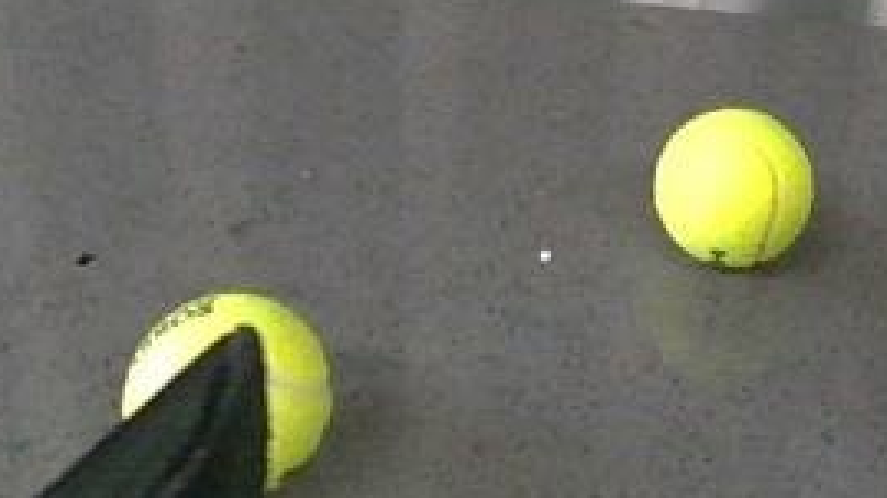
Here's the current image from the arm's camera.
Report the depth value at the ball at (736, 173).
53.0 cm.
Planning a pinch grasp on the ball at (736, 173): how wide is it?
6.5 cm.
